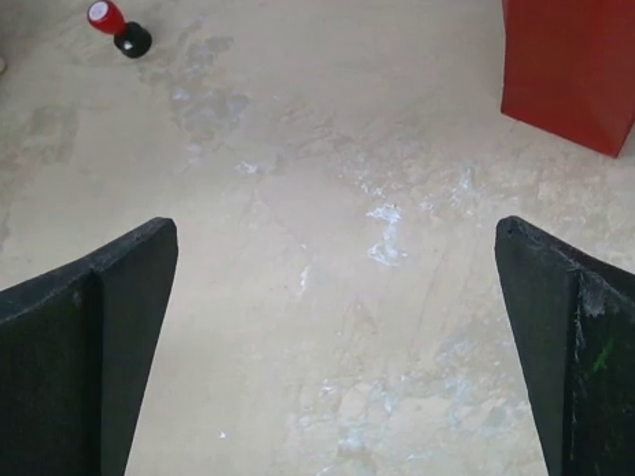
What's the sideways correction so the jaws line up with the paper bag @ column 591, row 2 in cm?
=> 16.3 right
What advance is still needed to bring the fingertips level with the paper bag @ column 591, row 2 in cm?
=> 21.7
